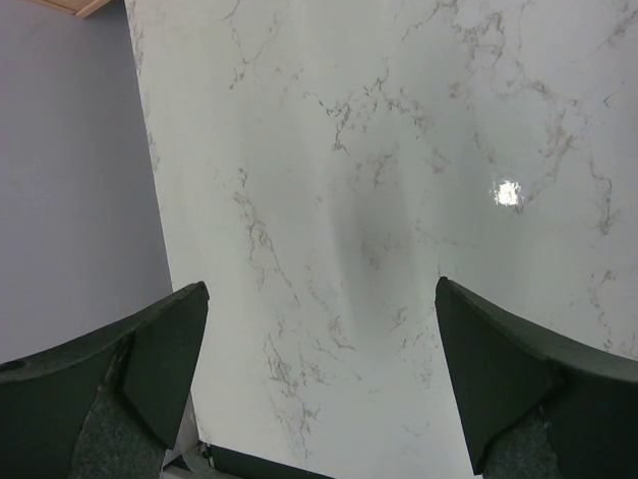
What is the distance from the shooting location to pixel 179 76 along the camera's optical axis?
0.888ft

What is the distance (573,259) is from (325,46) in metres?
0.156

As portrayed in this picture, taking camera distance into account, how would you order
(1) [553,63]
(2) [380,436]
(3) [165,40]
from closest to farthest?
1. (1) [553,63]
2. (2) [380,436]
3. (3) [165,40]

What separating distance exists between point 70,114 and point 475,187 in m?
0.304

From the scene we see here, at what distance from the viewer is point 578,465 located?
6.9 centimetres

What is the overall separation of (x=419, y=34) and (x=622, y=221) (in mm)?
116

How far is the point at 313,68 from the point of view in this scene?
21.3 cm

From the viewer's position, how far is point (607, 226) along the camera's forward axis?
0.152 metres

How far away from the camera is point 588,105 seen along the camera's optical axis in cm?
15.0

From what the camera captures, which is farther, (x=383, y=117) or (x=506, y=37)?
(x=383, y=117)

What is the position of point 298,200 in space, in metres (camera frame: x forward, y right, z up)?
(0.230, -0.012, 0.022)

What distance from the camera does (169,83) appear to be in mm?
277

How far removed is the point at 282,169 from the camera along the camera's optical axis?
234mm

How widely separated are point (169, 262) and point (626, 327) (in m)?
0.277

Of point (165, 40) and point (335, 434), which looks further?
point (165, 40)

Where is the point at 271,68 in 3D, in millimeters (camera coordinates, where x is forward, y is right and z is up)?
(229, -27, 98)

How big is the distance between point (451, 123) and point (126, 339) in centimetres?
15.5

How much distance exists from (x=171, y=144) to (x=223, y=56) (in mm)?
75

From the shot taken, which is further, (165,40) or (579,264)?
(165,40)

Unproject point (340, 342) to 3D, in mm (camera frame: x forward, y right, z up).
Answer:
(227, 12, -59)

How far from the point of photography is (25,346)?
273 millimetres

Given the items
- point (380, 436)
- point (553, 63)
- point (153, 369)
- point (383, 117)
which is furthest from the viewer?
point (380, 436)

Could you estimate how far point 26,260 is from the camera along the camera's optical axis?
0.278 meters
